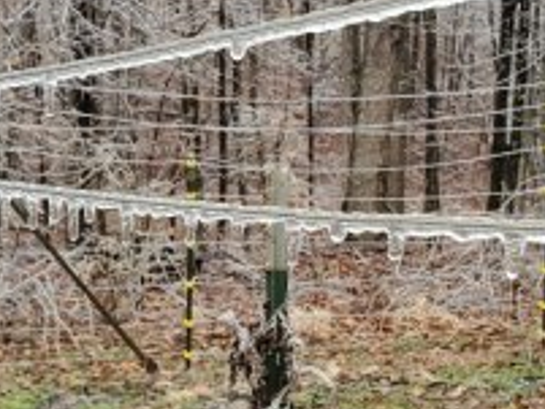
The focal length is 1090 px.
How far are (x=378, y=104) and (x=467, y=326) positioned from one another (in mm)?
2054

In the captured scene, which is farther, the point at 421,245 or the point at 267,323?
the point at 421,245

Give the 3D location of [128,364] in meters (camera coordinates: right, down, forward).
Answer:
(-0.92, 1.03, 7.09)

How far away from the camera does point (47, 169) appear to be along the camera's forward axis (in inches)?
362

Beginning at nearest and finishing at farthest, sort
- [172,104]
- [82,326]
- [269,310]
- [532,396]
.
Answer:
[269,310]
[532,396]
[82,326]
[172,104]

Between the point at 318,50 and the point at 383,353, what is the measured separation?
28.2 feet

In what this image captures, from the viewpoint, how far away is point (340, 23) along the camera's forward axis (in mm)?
957

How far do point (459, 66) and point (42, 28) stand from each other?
8.05 metres

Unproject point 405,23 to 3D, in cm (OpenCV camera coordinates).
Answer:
(128, -174, 1035)

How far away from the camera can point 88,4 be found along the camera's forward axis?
1039 cm

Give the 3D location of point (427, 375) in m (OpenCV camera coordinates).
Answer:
(0.96, 1.06, 6.68)

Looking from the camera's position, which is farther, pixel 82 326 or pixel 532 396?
pixel 82 326

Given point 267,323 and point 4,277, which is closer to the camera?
point 267,323

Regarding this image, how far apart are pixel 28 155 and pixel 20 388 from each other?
288cm

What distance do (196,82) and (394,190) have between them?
3.70 meters

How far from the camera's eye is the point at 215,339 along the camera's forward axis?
25.6 feet

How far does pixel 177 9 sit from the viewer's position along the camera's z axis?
38.8 feet

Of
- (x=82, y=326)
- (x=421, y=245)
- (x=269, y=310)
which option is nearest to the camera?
(x=269, y=310)

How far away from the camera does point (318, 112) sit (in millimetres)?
16302

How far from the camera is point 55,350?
7.56 m

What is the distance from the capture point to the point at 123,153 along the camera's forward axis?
32.5 ft

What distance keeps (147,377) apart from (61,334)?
4.45ft

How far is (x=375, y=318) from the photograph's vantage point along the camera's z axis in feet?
27.3
